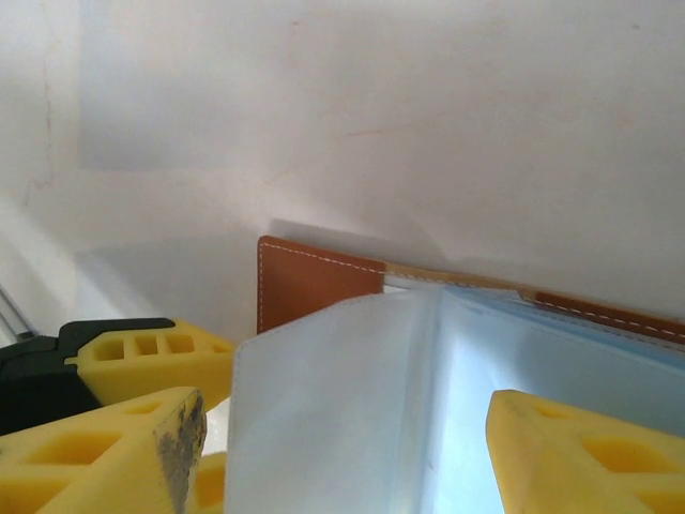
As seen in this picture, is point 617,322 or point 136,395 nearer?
point 617,322

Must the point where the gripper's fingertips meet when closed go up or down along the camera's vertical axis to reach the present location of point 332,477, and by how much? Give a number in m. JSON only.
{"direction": "down", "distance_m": 0.029}

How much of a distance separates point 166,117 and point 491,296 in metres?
0.171

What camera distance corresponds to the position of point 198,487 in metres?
0.123

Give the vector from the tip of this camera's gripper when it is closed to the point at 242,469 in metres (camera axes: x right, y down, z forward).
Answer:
(-0.025, 0.019, 0.009)

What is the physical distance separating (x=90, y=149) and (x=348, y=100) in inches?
7.84

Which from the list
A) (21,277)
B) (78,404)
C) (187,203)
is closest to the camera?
(78,404)

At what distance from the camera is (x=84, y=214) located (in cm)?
27.8

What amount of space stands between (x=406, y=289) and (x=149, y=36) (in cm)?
17.6

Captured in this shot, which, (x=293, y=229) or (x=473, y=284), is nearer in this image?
(x=473, y=284)

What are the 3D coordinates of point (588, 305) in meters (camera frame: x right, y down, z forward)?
(0.061, 0.012, 0.103)

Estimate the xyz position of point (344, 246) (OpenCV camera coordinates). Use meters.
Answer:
(0.001, -0.004, 0.147)

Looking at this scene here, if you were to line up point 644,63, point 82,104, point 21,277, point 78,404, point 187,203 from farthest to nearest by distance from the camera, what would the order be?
point 21,277, point 82,104, point 187,203, point 78,404, point 644,63

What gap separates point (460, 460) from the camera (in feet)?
0.413

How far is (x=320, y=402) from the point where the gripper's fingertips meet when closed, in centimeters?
2.1

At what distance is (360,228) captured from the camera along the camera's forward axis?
0.142 meters

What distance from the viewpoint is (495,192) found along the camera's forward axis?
0.370ft

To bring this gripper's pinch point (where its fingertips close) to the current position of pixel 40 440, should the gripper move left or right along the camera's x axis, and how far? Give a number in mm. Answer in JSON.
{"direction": "left", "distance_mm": 49}

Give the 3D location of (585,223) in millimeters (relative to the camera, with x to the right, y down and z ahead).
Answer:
(59, -8, 101)

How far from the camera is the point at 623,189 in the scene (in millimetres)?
95

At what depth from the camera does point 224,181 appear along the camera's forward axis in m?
0.182

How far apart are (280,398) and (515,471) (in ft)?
0.182

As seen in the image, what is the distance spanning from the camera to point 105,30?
226mm

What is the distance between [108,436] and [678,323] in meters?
0.117

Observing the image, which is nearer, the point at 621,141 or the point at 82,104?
the point at 621,141

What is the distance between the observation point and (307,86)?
0.146 meters

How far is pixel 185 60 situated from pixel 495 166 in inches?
5.79
